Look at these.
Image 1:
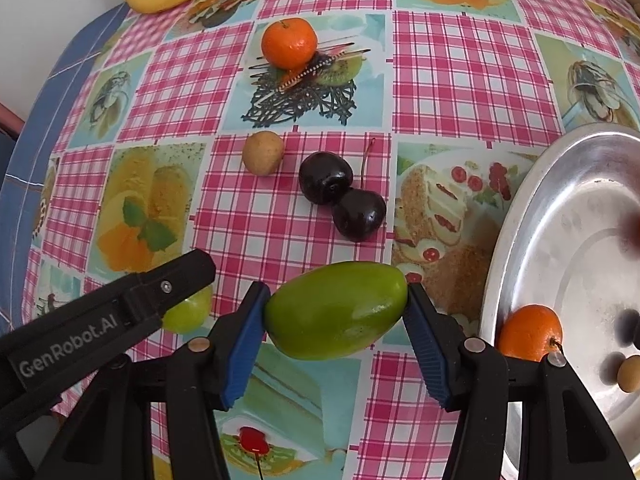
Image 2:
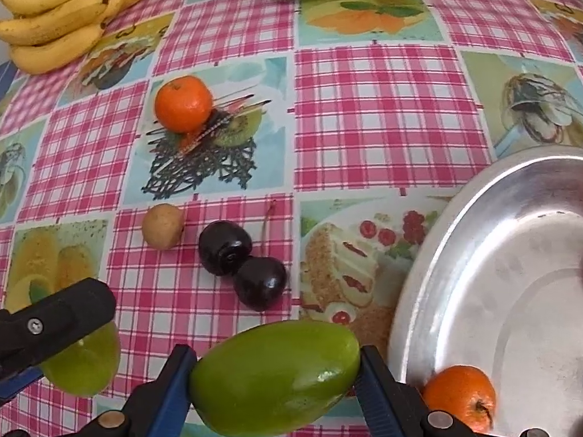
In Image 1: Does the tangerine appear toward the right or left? right
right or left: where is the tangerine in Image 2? left
